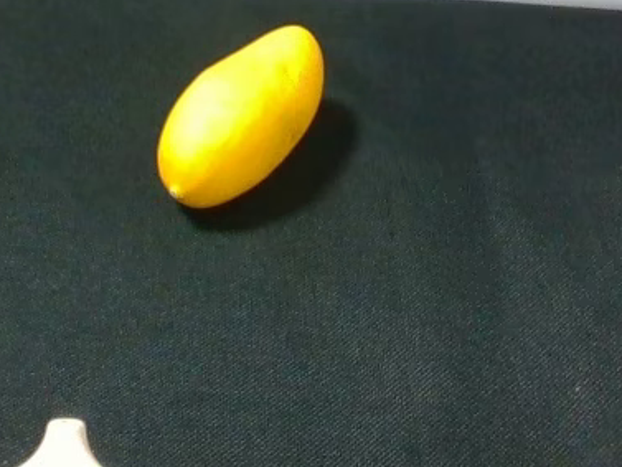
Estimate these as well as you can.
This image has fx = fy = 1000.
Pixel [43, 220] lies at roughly 20 inches from the camera.
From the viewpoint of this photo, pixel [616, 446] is 18 inches away.
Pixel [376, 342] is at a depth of 19 inches.
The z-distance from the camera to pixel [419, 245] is 20 inches.
